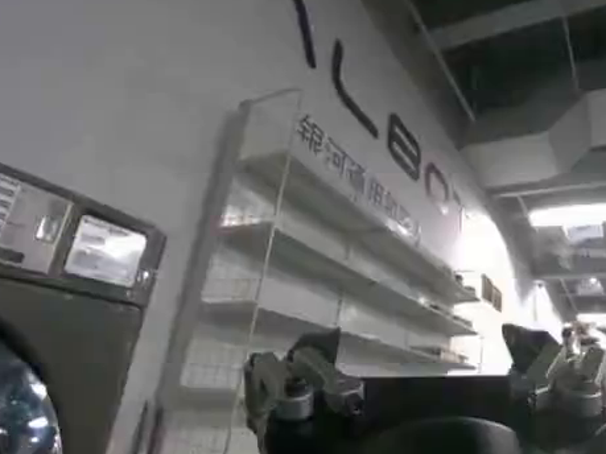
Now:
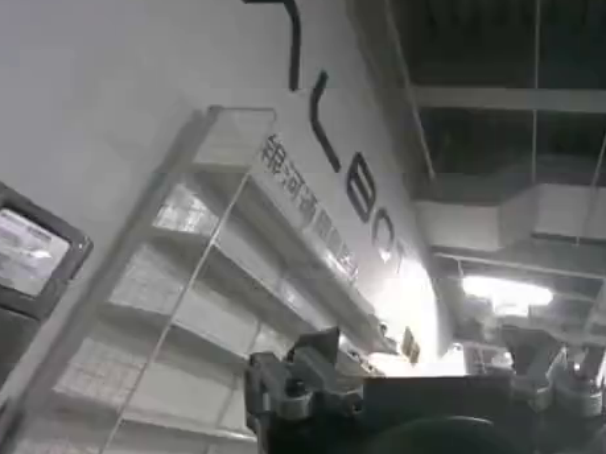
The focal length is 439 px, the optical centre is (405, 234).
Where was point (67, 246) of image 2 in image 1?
[145, 239]
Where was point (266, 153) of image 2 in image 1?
[304, 136]
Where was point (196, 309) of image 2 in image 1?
[277, 292]
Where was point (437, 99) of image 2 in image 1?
[457, 36]
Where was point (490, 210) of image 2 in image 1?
[540, 136]
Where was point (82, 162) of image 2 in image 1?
[145, 183]
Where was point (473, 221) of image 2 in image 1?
[524, 152]
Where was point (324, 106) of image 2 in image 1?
[346, 74]
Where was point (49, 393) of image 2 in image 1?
[177, 390]
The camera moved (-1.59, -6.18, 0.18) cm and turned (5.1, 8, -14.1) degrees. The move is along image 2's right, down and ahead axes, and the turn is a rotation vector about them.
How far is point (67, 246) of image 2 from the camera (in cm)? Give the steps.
Match in image 1: (145, 239)
Lens distortion: small
With the camera's turn undone = (145, 239) rotated by (-5.1, -8, 14.1) degrees = (58, 202)
Disparity in y = 202 - 246 = -44 px
Pixels from centre = 202 - 234 = -32 px
Depth = (focal length × move down - pixels from centre × move ahead) / disparity = (439 × (-6.18) - (-32) × 0.18) / (-44) = (-2713.02 - (-5.76)) / (-44) = -2707.26 / (-44) = 61.5 cm
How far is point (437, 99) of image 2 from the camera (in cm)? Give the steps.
Match in image 1: (457, 36)
Lens distortion: small
With the camera's turn undone = (457, 36) rotated by (-5.1, -8, 14.1) degrees = (435, 94)
Disparity in y = 94 - 99 = -5 px, too small to triangulate
Estimated depth ≈ 460.8 cm
